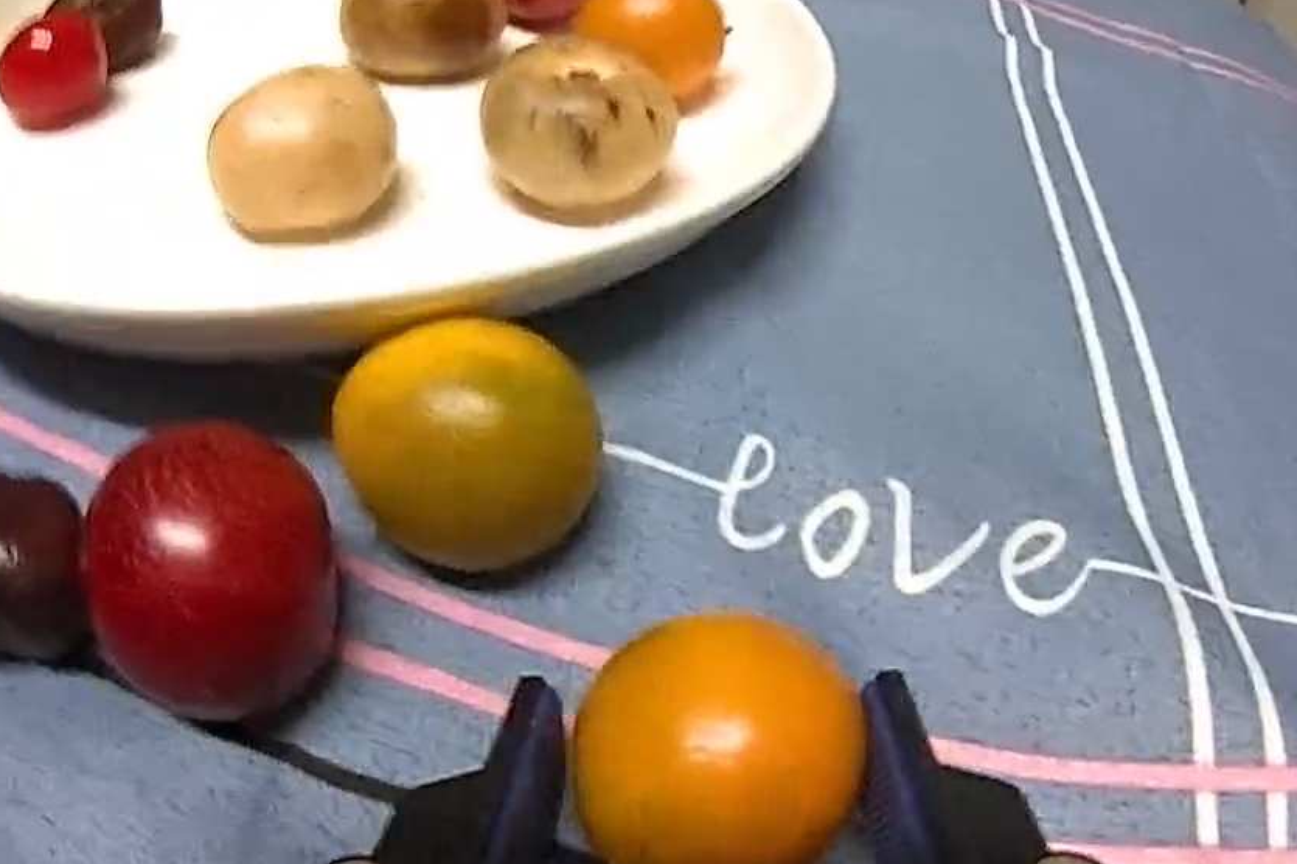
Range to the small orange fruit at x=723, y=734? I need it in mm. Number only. 103
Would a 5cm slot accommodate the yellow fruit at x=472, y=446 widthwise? yes
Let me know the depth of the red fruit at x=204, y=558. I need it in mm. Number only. 105
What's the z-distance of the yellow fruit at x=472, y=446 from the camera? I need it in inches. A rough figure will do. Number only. 5
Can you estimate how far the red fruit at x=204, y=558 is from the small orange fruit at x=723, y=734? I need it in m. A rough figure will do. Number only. 0.07
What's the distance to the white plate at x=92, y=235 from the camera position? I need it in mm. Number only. 176
